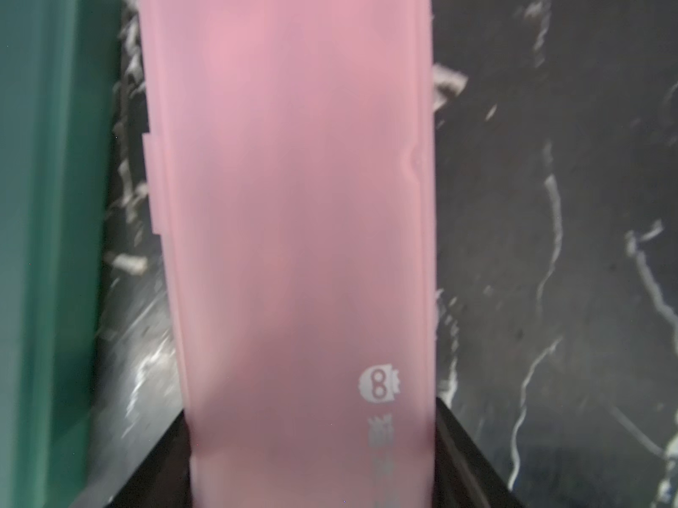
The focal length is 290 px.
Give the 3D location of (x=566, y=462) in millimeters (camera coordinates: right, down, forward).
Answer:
(82, 71, 113)

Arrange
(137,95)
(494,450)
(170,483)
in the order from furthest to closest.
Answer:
(494,450) → (137,95) → (170,483)

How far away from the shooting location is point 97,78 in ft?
0.268

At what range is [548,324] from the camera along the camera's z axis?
4.28 inches

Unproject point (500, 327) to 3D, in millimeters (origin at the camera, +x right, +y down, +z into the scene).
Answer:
(56, 24, 107)

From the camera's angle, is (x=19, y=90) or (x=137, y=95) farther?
(x=137, y=95)

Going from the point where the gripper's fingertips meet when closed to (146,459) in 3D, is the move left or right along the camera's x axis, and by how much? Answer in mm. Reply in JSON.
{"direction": "left", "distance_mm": 37}

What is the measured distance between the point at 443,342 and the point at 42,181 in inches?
5.31

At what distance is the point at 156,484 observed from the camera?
6.1 cm

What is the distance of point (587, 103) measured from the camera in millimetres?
104

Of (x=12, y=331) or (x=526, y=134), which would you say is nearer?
(x=12, y=331)

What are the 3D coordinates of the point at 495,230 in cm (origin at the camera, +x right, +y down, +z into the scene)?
(5.3, -0.8, 10.5)

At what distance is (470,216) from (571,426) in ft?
0.263

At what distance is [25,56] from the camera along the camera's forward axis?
69 millimetres

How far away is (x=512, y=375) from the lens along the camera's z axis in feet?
0.358

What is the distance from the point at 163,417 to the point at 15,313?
56mm

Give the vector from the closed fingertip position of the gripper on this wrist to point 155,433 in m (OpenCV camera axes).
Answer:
(-0.058, 0.011, 0.004)

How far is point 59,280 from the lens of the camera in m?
0.076

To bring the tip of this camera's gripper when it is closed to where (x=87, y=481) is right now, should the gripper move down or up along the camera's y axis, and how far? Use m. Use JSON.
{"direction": "down", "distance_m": 0.030}

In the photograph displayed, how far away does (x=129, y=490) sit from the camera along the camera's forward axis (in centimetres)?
5.7

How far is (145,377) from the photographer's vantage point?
0.097 metres

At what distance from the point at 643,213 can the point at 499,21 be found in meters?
0.077

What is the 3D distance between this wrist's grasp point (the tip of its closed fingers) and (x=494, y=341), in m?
0.070

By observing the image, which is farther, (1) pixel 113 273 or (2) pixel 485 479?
(1) pixel 113 273

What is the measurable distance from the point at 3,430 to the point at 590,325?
7.48 inches

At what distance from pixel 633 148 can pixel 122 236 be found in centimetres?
17.6

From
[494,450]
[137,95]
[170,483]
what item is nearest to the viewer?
[170,483]
